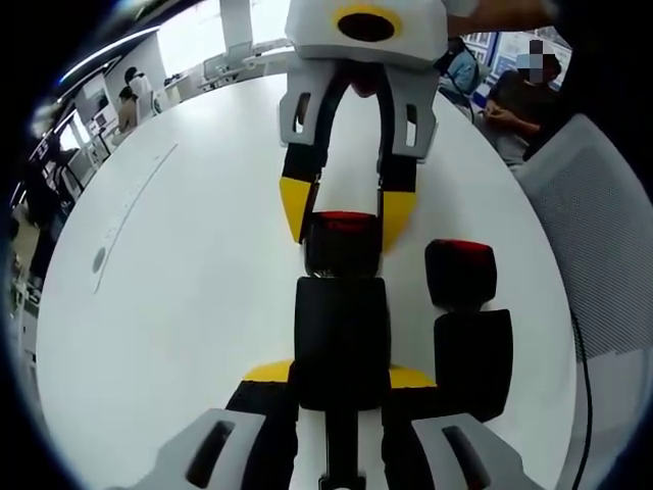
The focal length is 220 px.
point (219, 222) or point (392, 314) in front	point (392, 314)
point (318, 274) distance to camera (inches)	5.6
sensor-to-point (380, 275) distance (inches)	6.1
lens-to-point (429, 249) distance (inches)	5.8
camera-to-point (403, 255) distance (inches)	6.4
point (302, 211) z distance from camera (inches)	5.7
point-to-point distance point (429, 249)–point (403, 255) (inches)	0.9
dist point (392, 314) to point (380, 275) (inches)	1.2
